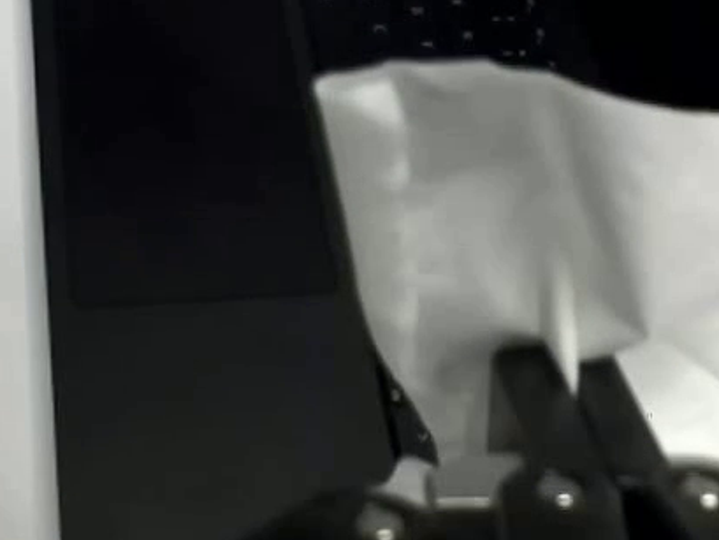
Prompt: How far is pixel x=378, y=270 from where the picture was taken?
Response: 17.3 centimeters.

Prompt: pixel x=651, y=238 vs pixel x=319, y=305, which is further away
Response: Pixel x=319, y=305.

Prompt: Which is farther from the spot the photo was taken from, pixel x=315, y=27 or pixel x=695, y=533?
Response: Pixel x=315, y=27.

Prompt: Between pixel x=2, y=277 and pixel x=621, y=138, which is further from where the shot was taken?
Response: Pixel x=2, y=277.

Prompt: Please determine how far apart pixel x=695, y=533 and pixel x=315, y=27 are.
Response: 42.9 centimeters.

